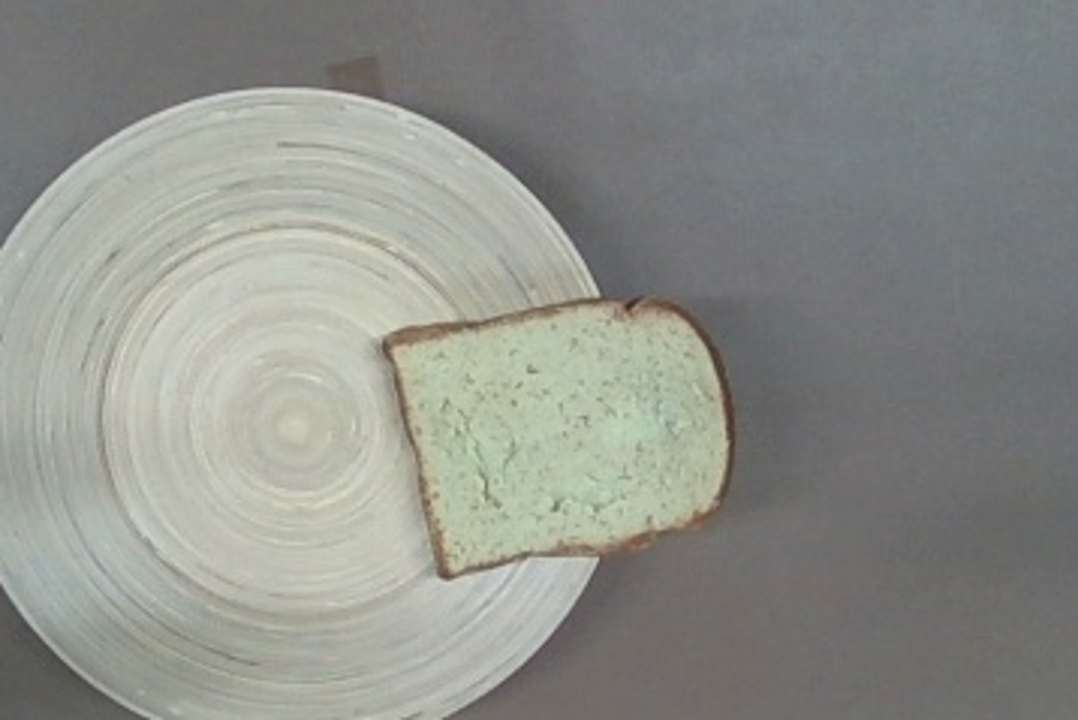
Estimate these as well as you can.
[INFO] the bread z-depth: 50.5 cm
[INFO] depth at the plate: 55.6 cm
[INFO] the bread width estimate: 14.1 cm
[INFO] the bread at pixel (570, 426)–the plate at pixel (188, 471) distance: 18.4 cm
